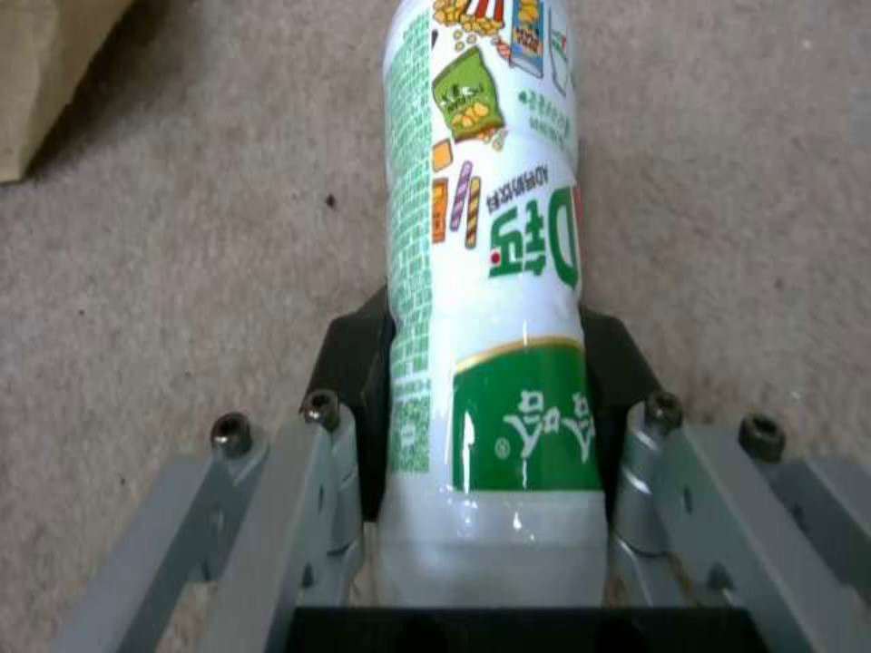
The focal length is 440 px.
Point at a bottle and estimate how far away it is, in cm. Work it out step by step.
Pixel: (491, 226)
Edge pixels: (390, 304), (579, 304)
Span in the image = 579 − 390 = 189 px
Physical span ≈ 4.4 cm
Depth = focal length × physical span ÷ span in the image = 440 × 4.4 ÷ 189 = 10.2 cm
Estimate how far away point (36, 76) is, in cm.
12.9
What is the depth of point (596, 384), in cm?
9.3
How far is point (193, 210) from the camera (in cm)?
14.5
